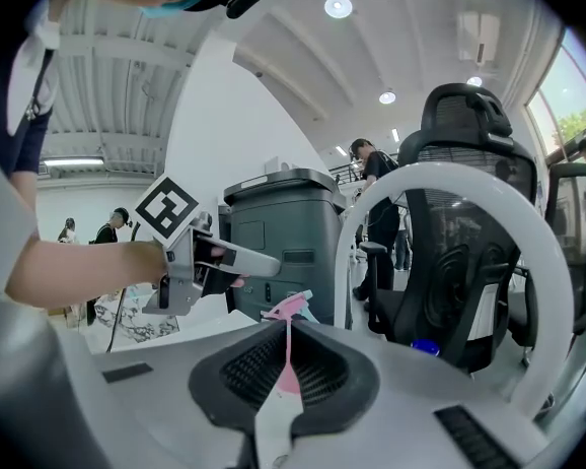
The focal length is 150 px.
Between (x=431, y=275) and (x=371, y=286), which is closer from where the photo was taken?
(x=431, y=275)

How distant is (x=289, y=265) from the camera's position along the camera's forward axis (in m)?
0.58

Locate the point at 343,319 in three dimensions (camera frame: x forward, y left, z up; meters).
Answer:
(0.185, -0.068, -0.114)

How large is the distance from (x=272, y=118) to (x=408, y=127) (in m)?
5.20

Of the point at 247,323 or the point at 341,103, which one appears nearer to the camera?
the point at 247,323

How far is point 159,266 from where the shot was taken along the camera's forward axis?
5.78 inches

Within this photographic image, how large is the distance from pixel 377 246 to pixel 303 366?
23.24 inches

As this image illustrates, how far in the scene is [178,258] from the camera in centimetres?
13.4

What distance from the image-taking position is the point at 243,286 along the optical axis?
68.7 centimetres

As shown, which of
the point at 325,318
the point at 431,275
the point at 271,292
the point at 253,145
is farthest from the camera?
the point at 253,145

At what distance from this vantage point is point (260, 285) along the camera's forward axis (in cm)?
63.9

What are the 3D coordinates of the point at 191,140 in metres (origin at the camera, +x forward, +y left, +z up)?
(0.574, 0.472, 0.443)

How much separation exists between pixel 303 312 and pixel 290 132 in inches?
117.91

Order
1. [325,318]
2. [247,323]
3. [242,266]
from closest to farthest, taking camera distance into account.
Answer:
[242,266] < [247,323] < [325,318]

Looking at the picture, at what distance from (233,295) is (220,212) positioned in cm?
43.1

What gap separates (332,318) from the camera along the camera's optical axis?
543mm

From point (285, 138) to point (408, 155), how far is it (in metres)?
2.58

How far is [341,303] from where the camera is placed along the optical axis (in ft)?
0.60

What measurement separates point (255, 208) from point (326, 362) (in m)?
0.63

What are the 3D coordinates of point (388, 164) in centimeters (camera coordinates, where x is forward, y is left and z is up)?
(113.1, -81.9, 60.1)

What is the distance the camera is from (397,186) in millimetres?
85

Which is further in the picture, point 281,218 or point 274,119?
point 274,119

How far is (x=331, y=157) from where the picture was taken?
618.3 cm
